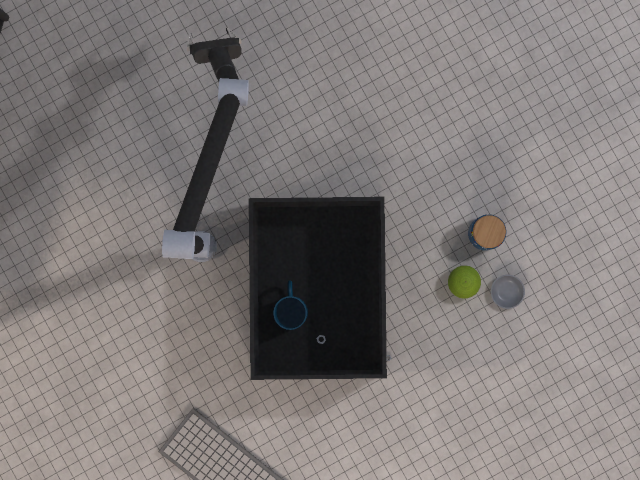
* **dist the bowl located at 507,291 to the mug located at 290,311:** 0.51m.
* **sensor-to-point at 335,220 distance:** 3.84m.
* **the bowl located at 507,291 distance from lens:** 3.83m.
